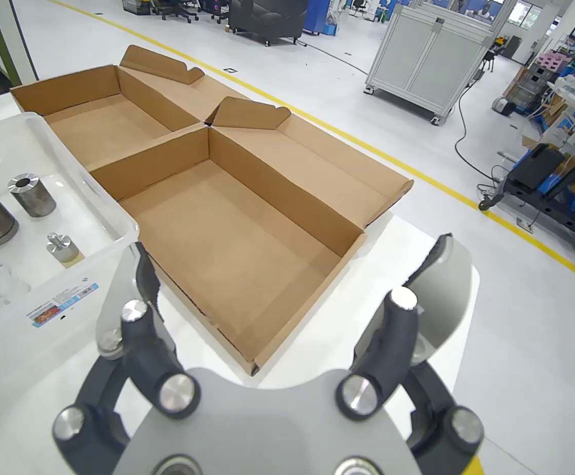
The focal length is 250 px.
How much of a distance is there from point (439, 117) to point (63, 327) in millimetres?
3235

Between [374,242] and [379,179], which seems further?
[379,179]

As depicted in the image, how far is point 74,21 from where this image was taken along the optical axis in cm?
252.0

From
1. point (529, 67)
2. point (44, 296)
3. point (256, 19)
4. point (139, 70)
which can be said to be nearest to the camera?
point (44, 296)

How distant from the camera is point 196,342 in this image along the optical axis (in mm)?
278

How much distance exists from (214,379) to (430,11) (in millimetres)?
3280

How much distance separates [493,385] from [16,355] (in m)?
1.358

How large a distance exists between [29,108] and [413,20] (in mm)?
3120

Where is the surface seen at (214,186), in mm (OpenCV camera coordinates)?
(-133, -90, 427)

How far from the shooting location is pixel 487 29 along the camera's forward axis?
1.970 m

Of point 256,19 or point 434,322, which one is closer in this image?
point 434,322

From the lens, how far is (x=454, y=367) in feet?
1.053

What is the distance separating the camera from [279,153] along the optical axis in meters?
0.447

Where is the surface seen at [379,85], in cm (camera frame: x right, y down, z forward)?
(106.3, -176.4, 272.8)

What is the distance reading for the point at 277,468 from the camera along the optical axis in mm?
48

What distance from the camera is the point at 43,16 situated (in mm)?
2515

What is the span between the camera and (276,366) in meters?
0.285

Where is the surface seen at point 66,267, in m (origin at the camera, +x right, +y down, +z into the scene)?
(-0.283, 0.039, 0.292)

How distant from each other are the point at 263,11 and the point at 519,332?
414.7 centimetres

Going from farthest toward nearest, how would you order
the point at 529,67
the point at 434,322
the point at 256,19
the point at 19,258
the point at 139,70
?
the point at 529,67
the point at 256,19
the point at 139,70
the point at 19,258
the point at 434,322

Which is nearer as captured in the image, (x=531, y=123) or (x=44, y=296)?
(x=44, y=296)

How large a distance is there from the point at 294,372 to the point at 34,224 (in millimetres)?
409

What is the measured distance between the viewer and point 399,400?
290 mm
